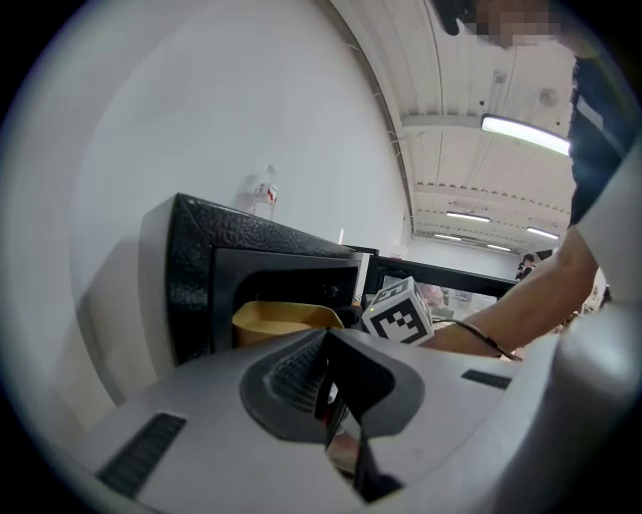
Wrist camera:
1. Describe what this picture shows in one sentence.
A fisheye view over a grey gripper shows a black box-like unit with a yellow container at its opening, a cube with a black-and-white marker pattern, and a person's arm reaching in from the right under a white ceiling with strip lights.
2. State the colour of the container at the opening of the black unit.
The container is yellow.
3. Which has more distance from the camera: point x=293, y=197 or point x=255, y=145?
Point x=293, y=197.
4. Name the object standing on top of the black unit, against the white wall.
A clear plastic bottle
